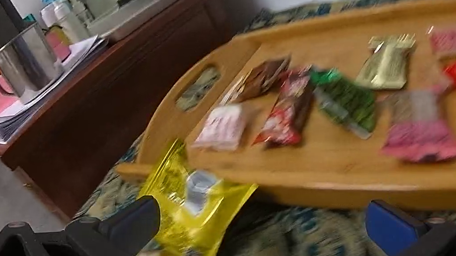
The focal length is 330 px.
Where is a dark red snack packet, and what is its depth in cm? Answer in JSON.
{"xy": [283, 125], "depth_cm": 23.9}
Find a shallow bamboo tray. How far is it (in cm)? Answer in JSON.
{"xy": [291, 180], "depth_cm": 18.7}
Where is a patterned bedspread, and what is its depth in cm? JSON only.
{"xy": [291, 246], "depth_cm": 18.1}
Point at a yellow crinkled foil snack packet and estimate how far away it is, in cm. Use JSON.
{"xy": [199, 204], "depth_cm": 19.5}
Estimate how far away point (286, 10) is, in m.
0.573
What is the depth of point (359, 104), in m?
0.216
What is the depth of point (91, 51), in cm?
42.7
